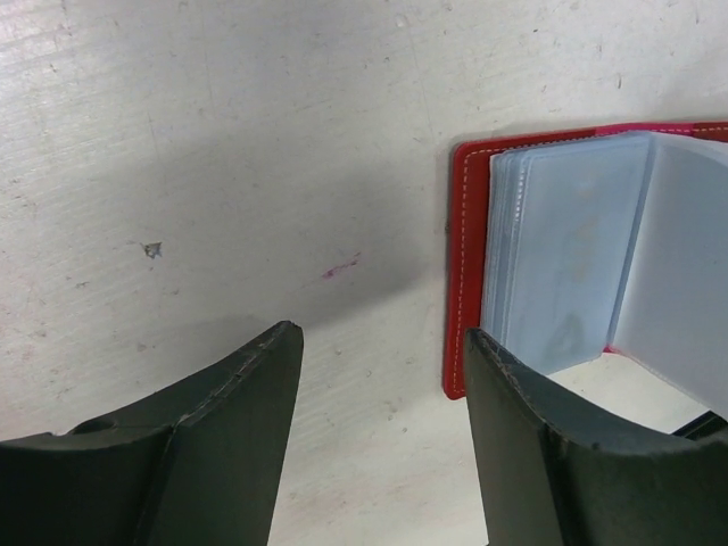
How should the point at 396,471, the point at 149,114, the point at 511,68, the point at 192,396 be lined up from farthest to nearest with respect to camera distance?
the point at 396,471
the point at 511,68
the point at 149,114
the point at 192,396

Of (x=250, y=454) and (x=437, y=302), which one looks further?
(x=437, y=302)

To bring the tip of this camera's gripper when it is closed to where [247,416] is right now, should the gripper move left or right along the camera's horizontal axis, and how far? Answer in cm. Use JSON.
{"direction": "left", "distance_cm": 2.8}

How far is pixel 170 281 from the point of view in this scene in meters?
0.146

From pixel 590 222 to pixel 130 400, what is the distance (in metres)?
0.170

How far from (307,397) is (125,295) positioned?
2.81 inches

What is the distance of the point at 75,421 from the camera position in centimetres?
15.3

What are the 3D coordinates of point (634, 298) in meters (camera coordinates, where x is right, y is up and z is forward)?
(0.112, -0.011, 0.196)

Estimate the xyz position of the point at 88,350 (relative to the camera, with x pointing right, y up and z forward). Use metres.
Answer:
(-0.079, -0.023, 0.146)

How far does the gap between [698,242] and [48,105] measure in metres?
0.198

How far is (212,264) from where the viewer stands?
14.8 centimetres

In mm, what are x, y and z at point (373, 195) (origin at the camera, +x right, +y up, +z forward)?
(3, 25, 157)

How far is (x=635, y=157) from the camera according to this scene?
174mm

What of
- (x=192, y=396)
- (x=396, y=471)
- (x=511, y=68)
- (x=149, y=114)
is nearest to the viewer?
(x=192, y=396)

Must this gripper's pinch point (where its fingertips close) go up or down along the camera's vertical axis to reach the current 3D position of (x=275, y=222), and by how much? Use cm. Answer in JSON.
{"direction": "up", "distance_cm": 3.4}

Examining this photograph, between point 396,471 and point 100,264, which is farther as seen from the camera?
point 396,471

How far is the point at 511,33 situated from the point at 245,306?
119 millimetres

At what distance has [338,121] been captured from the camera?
5.65 inches

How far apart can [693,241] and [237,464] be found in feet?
0.541

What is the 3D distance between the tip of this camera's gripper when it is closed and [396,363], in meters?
0.043

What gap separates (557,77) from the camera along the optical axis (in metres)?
0.162

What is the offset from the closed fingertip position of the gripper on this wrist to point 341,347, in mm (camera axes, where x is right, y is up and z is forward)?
(-13, -8, 27)

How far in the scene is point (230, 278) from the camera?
0.152 meters

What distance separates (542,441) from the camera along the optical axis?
0.066 m

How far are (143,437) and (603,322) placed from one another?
189 millimetres

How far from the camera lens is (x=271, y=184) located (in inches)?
5.69

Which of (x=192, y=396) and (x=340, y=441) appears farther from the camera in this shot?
(x=340, y=441)
